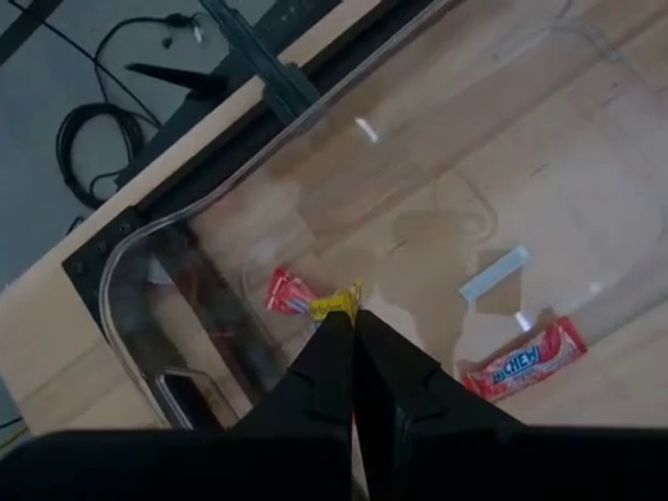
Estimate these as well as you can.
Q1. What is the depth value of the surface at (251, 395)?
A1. The camera is 24.4 cm from the surface at (251, 395).

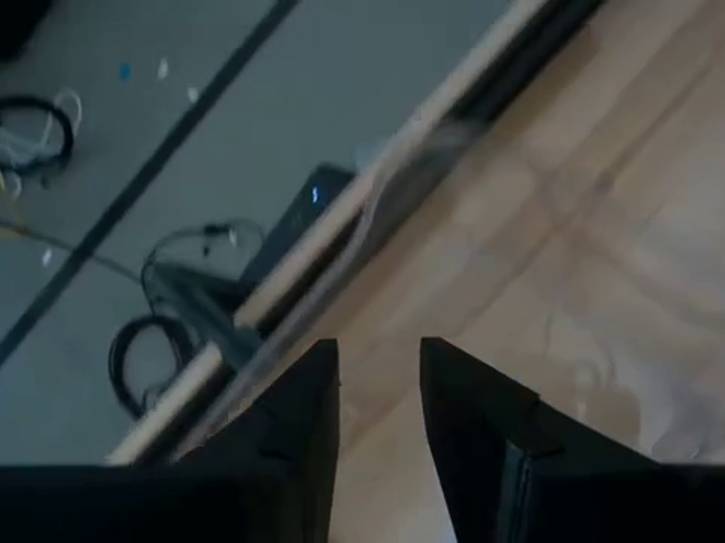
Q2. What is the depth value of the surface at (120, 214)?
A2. The camera is 148.6 cm from the surface at (120, 214).

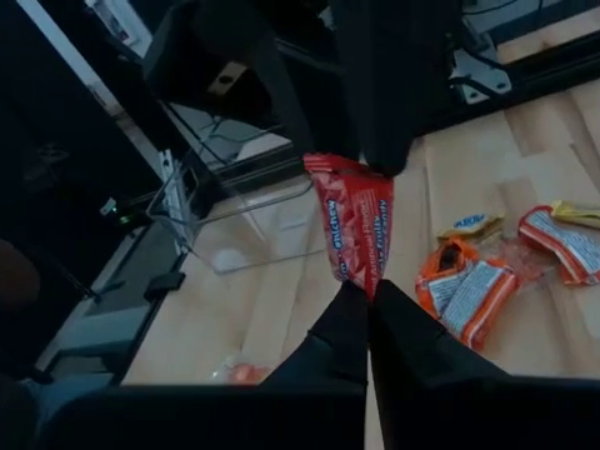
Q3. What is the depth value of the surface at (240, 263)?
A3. The camera is 49.0 cm from the surface at (240, 263).

